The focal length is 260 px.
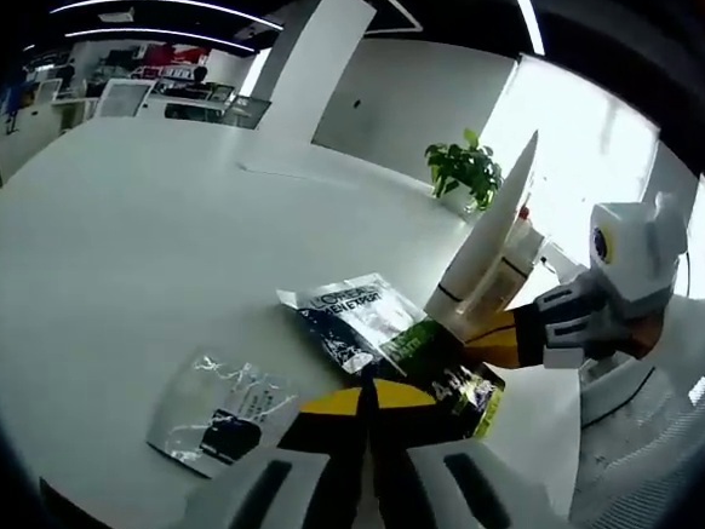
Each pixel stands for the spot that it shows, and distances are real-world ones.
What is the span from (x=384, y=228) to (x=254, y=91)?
3083 millimetres

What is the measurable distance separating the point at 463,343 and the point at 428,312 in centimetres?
4.2

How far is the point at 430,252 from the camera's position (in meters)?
0.386

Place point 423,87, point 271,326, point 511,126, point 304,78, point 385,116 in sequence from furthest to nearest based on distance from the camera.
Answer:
point 385,116, point 423,87, point 304,78, point 511,126, point 271,326

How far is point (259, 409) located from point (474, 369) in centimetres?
16.1

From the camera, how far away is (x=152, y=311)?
11.1 centimetres

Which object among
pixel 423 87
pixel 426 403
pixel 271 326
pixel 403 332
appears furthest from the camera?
pixel 423 87

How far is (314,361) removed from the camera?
137mm

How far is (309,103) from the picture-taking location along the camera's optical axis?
2.470 metres

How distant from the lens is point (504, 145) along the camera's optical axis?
200.2 cm

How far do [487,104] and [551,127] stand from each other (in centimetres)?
72.2

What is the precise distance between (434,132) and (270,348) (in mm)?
2881

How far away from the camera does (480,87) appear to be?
2008mm

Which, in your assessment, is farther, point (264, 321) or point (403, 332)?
point (403, 332)

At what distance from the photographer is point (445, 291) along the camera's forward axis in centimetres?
20.2

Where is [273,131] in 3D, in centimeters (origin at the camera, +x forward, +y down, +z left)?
(245.0, -146.1, 88.5)

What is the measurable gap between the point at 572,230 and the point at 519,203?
241.6cm

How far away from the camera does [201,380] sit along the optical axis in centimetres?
9.7

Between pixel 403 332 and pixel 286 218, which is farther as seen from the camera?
pixel 286 218

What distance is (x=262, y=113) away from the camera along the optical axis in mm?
1680

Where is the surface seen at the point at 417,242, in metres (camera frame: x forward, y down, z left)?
(0.399, -0.035, -0.103)

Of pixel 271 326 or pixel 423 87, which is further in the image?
pixel 423 87

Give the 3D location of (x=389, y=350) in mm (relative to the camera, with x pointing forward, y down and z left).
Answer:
(163, 57, -24)
